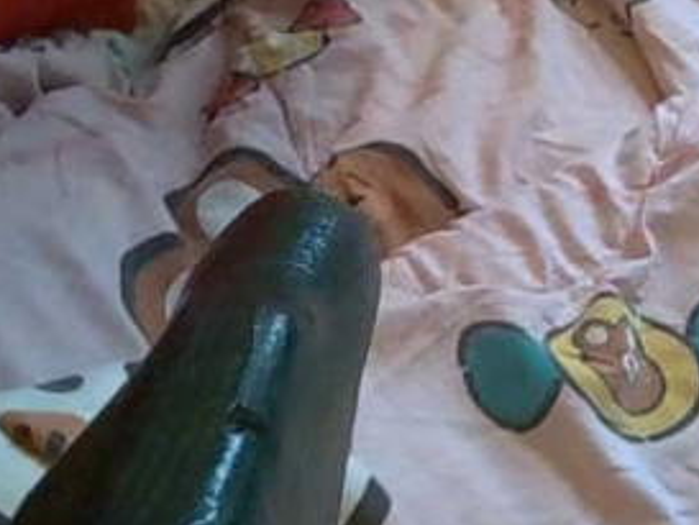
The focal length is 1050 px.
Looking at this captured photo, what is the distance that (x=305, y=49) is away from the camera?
61.9 cm

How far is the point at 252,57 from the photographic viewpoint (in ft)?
2.06

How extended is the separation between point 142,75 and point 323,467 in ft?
1.98

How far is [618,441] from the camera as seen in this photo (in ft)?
1.31

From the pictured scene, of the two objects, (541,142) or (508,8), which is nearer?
(541,142)

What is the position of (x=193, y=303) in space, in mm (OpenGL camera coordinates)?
(-12, -3, -85)

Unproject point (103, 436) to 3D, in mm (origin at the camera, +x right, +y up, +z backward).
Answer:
(-15, -11, -70)

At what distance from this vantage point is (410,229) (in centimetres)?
50.4

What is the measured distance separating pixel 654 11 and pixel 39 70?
0.37 m

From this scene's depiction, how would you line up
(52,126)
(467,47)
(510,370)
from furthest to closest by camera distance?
(467,47) → (52,126) → (510,370)

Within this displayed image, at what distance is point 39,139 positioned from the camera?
531 mm

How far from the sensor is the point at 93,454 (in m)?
0.07

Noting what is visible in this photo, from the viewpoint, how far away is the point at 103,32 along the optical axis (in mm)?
705

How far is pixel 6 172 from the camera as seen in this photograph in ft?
1.63

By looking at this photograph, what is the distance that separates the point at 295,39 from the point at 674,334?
1.013ft

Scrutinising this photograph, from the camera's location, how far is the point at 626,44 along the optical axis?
62.8 cm

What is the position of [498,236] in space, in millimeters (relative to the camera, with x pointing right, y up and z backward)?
(69, 12, -482)

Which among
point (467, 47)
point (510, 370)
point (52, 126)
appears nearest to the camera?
point (510, 370)

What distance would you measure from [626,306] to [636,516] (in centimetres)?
10.2

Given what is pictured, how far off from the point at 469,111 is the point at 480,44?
0.07 meters

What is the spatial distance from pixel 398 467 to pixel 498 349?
7.4 cm

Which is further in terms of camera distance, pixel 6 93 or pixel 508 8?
pixel 508 8

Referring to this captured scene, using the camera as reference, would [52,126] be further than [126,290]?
Yes
